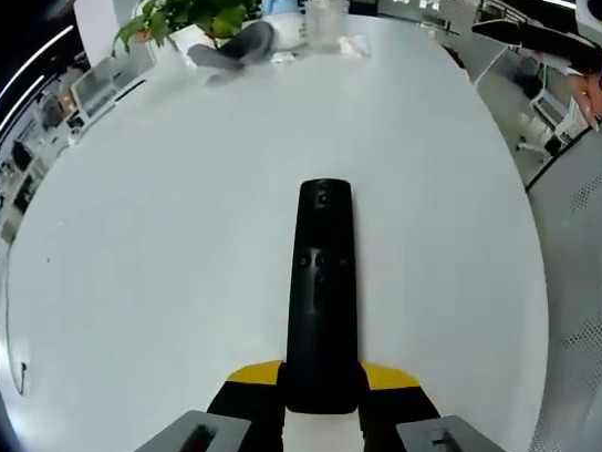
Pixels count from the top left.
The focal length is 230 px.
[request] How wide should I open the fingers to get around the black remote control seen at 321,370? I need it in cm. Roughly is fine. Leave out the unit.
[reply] 3
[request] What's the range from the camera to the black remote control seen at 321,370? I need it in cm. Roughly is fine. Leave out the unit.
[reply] 10
